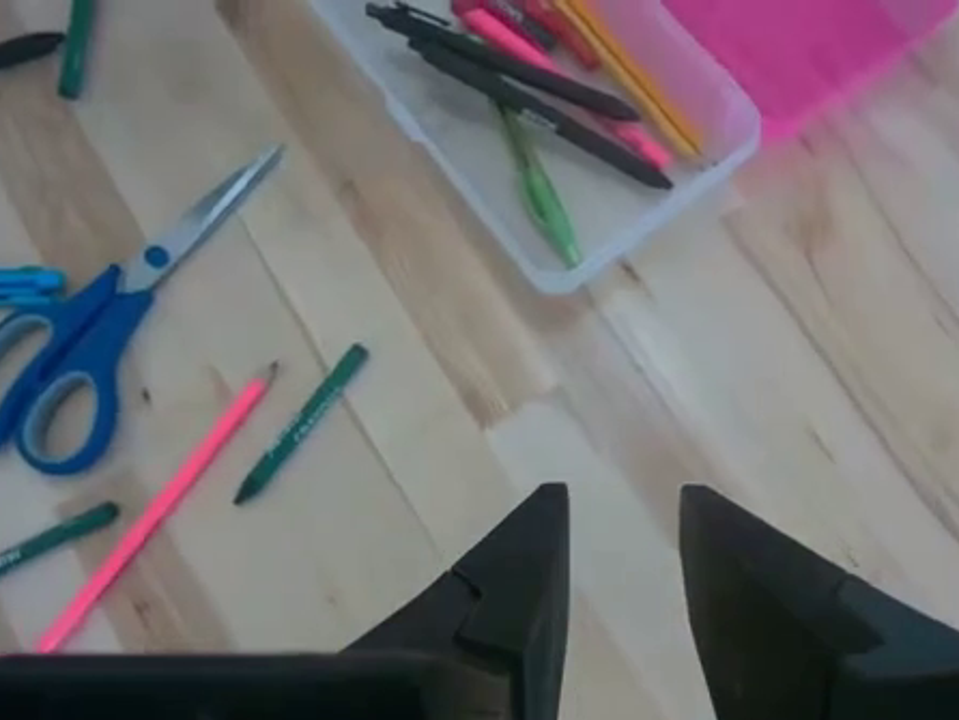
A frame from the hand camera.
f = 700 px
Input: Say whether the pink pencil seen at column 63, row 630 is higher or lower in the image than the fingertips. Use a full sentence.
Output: The pink pencil seen at column 63, row 630 is lower in the image.
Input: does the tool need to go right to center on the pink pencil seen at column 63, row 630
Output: no
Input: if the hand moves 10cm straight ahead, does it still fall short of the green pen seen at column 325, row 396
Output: yes
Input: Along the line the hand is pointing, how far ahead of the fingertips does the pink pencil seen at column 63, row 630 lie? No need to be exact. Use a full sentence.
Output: Depth-wise, along the approach, the pink pencil seen at column 63, row 630 lies in front of the fingers by 0.14m.
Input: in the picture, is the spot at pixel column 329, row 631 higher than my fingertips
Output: No.
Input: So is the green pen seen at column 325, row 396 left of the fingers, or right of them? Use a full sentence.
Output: To grasp the green pen seen at column 325, row 396, the jaws have to slide left.
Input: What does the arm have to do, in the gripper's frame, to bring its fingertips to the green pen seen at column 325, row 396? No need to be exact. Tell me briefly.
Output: Move the gripper 0.12m to the left, 0.06m down and 0.20m forward.
